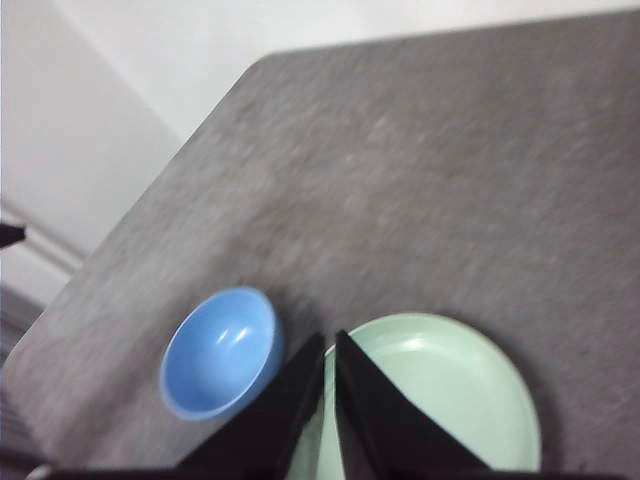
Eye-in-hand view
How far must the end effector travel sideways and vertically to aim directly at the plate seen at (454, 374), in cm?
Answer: Right 10.5 cm, down 17.0 cm
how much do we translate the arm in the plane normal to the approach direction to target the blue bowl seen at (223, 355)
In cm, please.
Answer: Left 11.6 cm, down 23.0 cm
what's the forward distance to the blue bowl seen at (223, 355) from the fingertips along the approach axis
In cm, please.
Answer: Approx. 31.7 cm
